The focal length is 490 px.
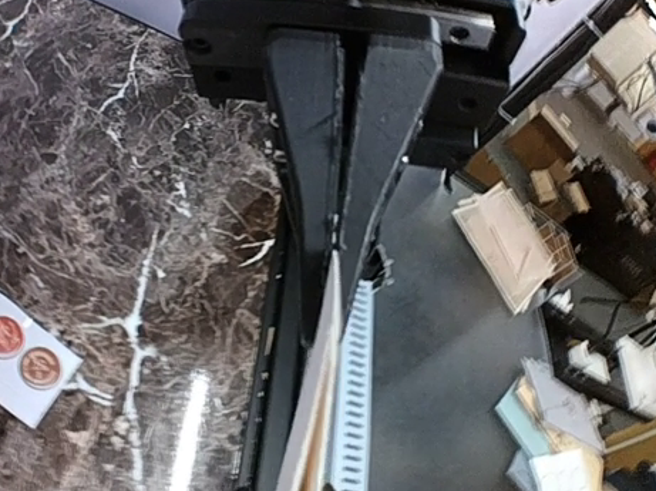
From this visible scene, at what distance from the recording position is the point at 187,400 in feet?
1.177

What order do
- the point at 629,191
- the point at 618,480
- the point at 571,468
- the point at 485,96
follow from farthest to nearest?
1. the point at 629,191
2. the point at 618,480
3. the point at 571,468
4. the point at 485,96

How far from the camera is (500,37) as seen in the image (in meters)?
0.138

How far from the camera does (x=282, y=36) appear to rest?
0.122 m

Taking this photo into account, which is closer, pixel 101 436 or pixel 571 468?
pixel 101 436

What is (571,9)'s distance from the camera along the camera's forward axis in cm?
60.4

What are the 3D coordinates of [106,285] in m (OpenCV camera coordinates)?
(-0.180, 0.033, 0.368)

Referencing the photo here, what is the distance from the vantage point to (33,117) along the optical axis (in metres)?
0.405

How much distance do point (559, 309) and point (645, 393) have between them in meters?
0.290

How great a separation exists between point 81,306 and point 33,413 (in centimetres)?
9.5

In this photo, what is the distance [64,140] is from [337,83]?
15.48 inches

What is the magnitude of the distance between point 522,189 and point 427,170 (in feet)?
8.927

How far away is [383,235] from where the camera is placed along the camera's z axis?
62.1cm

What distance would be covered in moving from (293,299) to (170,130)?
229 millimetres

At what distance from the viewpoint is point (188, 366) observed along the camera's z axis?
37.6 centimetres

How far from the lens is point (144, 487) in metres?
0.301

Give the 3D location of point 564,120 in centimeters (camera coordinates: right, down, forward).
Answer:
(198.6, -102.5, 367.7)

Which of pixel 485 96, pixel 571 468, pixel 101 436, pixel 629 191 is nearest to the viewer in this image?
pixel 485 96

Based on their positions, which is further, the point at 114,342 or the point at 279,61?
the point at 114,342

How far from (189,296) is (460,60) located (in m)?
0.326

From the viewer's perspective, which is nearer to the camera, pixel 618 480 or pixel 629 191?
pixel 618 480

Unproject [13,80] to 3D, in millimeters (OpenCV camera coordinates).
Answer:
(-321, -173, 411)

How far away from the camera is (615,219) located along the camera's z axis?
304.1 cm
